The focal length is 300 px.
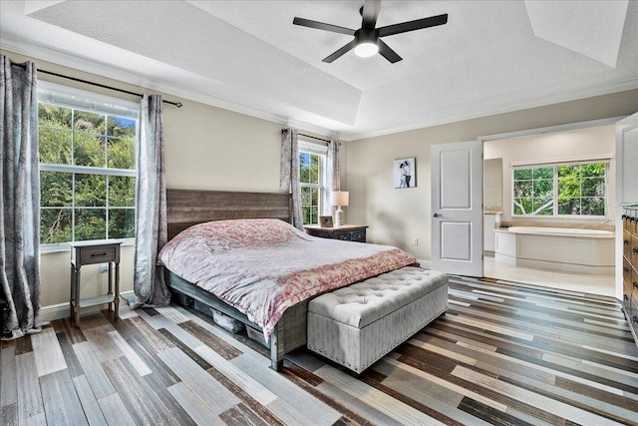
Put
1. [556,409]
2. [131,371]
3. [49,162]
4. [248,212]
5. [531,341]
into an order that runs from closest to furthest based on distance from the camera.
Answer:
1. [556,409]
2. [131,371]
3. [531,341]
4. [49,162]
5. [248,212]

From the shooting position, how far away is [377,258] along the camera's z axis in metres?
2.83

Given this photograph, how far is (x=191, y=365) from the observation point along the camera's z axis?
205 cm

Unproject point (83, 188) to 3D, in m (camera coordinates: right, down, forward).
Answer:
(-2.39, -0.25, 3.07)

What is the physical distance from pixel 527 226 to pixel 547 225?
1.14 ft

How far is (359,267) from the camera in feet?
8.50

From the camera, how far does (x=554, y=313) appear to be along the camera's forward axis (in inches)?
118

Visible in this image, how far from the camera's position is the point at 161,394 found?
5.70ft

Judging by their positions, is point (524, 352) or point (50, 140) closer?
point (524, 352)

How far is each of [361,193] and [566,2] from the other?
387cm

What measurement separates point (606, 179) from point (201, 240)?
7.12 meters

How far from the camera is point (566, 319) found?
285 cm

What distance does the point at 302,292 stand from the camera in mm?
2076

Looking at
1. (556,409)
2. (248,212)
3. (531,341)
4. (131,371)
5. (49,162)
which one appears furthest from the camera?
(248,212)

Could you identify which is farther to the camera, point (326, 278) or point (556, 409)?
point (326, 278)

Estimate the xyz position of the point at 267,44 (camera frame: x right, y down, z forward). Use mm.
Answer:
(-550, -1805, 3248)

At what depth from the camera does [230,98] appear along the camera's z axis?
12.8 feet

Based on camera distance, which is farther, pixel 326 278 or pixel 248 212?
pixel 248 212

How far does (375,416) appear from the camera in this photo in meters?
1.56

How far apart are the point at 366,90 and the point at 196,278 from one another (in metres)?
3.51

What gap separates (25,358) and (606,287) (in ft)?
19.9

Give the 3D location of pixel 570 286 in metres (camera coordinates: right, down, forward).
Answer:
(3.31, 0.97, 3.99)

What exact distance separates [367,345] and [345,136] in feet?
15.2
